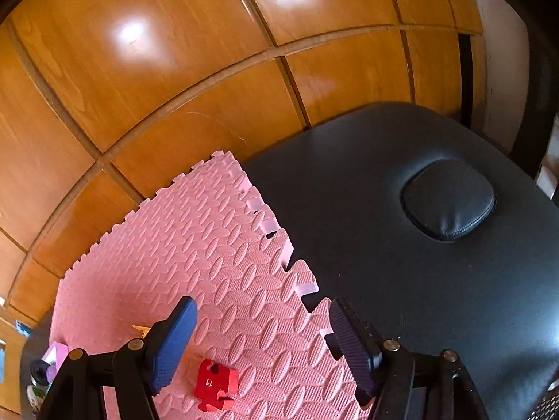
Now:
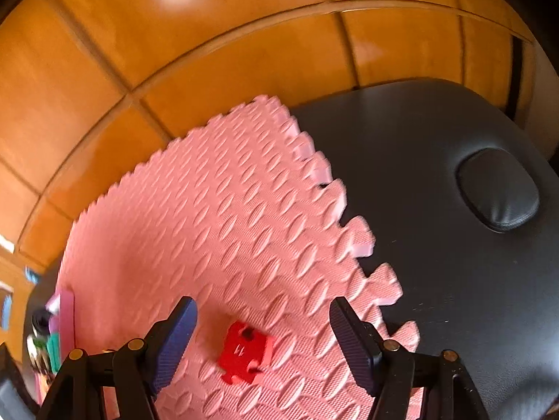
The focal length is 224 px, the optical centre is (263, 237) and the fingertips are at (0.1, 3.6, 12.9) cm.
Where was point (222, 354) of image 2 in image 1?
[197, 387]
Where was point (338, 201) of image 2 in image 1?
[283, 248]
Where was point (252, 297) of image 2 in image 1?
[217, 339]
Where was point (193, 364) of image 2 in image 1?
[176, 399]
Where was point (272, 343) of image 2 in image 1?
[236, 375]
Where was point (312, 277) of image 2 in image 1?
[264, 317]
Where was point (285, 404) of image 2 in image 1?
out of view
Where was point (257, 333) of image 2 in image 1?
[222, 367]
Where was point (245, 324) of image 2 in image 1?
[213, 361]
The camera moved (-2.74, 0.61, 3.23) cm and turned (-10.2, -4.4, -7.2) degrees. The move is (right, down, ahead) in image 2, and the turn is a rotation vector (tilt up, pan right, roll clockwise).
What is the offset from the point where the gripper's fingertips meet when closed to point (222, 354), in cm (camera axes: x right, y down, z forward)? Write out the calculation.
Same point in image 1: (197, 387)
Lens distortion: too large to triangulate
Depth by eye ≈ 13.9 cm
Right of the camera ≈ -2.8 cm
Down from the camera ≈ 8.1 cm
Offset = (right, down, depth) - fingertips = (-2.8, 8.1, 13.9) - (0.1, 3.6, 12.9) = (-2.9, 4.5, 1.0) cm
Would the fingertips close on that exact spot? no
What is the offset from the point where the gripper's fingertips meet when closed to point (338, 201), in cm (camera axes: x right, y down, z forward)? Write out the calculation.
Same point in image 1: (283, 248)
Lens distortion: too large to triangulate
Depth by eye ≈ 18.5 cm
Right of the camera ≈ 6.5 cm
Down from the camera ≈ -3.1 cm
Offset = (right, down, depth) - fingertips = (6.5, -3.1, 18.5) - (0.1, 3.6, 12.9) = (6.4, -6.7, 5.6) cm
Would the fingertips close on that exact spot? no
